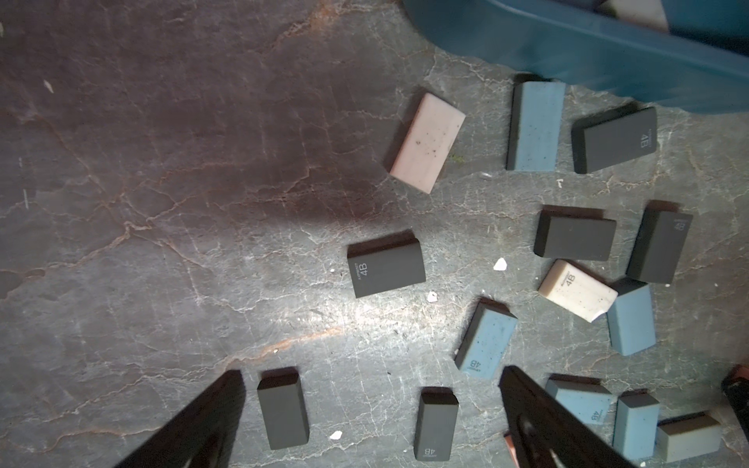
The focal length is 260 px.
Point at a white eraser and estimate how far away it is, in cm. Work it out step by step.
Location: (570, 288)
Edges: (547, 274), (608, 309)
Size in pixels = √((608 - 547)² + (309 - 274)²) = 70 px
Actual size ≈ 4.8 cm
Distance = focal length · actual size / size in pixels = 260 · 4.8 / 70 = 17.8 cm
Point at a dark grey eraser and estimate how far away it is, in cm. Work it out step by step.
Location: (438, 405)
Edges: (416, 423), (454, 429)
Size in pixels = √((454 - 416)² + (429 - 423)²) = 38 px
Actual size ≈ 2.7 cm
Distance = focal length · actual size / size in pixels = 260 · 2.7 / 38 = 18.5 cm
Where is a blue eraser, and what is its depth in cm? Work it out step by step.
Location: (539, 96)
Edges: (510, 123), (559, 128)
Size in pixels = √((559 - 510)² + (128 - 123)²) = 49 px
Actual size ≈ 2.7 cm
Distance = focal length · actual size / size in pixels = 260 · 2.7 / 49 = 14.3 cm
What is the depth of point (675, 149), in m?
0.166
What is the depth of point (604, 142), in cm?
15.1
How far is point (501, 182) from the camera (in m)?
0.161
